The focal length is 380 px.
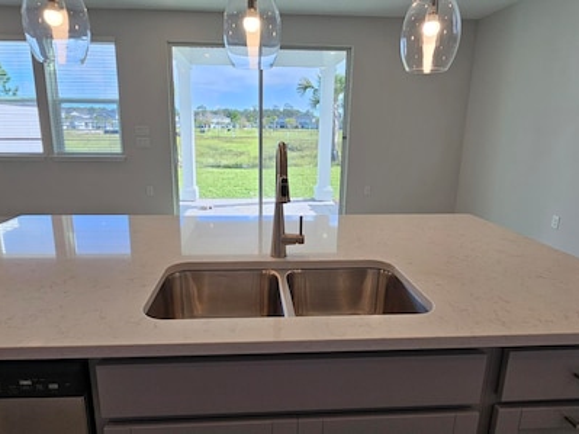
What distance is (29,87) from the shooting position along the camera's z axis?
14.0 ft

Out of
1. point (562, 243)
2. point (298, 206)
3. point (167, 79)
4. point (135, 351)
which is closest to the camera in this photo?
point (135, 351)

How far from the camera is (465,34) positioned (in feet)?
14.8

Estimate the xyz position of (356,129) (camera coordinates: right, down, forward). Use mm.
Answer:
(806, -1068, 4683)

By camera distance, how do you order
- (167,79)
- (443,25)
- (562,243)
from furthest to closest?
1. (167,79)
2. (562,243)
3. (443,25)

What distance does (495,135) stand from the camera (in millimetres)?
4261

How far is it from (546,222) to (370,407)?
3.53m

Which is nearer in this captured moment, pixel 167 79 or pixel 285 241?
pixel 285 241

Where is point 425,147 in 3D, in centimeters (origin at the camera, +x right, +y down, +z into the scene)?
(170, -88, 485)

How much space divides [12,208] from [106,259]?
4.48m

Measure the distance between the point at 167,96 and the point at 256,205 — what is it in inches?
72.0

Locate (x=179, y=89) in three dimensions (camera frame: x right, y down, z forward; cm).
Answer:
(-144, -165, 484)

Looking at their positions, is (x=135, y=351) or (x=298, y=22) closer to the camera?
(x=135, y=351)

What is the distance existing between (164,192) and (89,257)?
3.65 metres

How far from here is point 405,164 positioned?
489 centimetres

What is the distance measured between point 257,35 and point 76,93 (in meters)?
3.61

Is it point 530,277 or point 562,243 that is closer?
point 530,277

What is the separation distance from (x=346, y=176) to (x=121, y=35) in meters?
3.09

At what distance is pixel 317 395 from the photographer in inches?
30.9

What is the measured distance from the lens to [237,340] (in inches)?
28.4

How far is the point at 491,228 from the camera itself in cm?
160

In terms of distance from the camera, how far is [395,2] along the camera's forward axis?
3889 mm

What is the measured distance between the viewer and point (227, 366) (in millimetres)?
745
